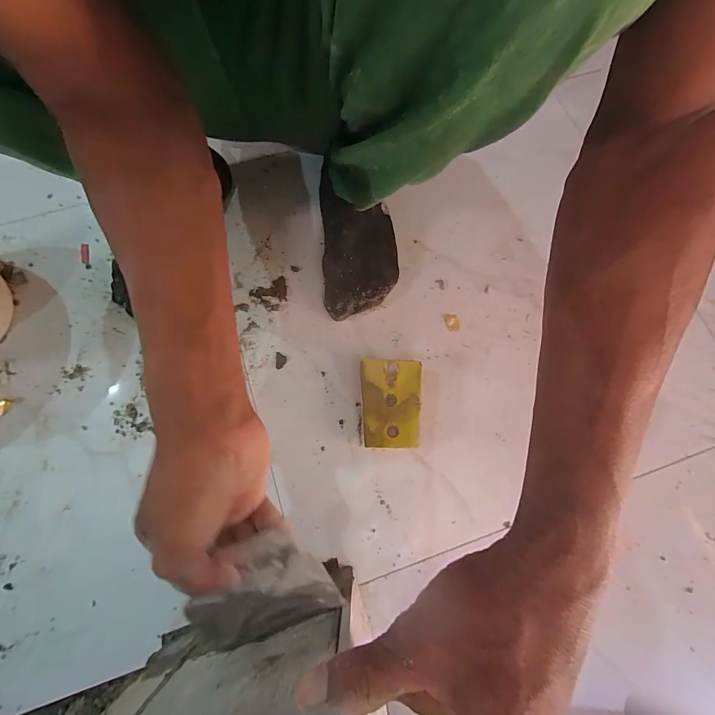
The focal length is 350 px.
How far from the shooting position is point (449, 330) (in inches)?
18.59

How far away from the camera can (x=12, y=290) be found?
18.97 inches

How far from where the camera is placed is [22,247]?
50.9 centimetres

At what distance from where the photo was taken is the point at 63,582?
384mm

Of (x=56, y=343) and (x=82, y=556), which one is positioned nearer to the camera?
(x=82, y=556)

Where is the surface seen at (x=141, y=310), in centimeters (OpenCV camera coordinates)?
(-14.4, -3.2, 23.5)

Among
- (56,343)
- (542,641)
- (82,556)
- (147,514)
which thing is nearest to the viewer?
(542,641)

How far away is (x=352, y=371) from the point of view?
45.4cm

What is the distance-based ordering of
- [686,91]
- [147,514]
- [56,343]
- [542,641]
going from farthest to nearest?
[56,343] > [147,514] > [686,91] > [542,641]

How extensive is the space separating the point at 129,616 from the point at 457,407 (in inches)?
17.15

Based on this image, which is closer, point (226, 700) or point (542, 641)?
point (542, 641)

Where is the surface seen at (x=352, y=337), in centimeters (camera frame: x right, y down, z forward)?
(-0.6, -2.6, 46.7)

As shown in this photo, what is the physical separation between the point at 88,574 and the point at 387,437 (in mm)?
362

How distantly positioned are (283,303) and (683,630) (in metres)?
0.622

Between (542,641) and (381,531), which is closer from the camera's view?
(542,641)

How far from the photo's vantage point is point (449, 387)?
17.96 inches

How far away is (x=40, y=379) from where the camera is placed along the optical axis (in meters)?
0.449

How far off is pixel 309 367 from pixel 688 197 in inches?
14.69

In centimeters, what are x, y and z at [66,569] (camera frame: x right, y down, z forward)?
(-32.2, 23.5, 38.9)

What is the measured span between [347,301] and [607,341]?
31.9 cm

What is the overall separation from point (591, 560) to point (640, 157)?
0.210 meters

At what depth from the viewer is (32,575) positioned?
386 millimetres

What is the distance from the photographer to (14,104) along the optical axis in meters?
0.259
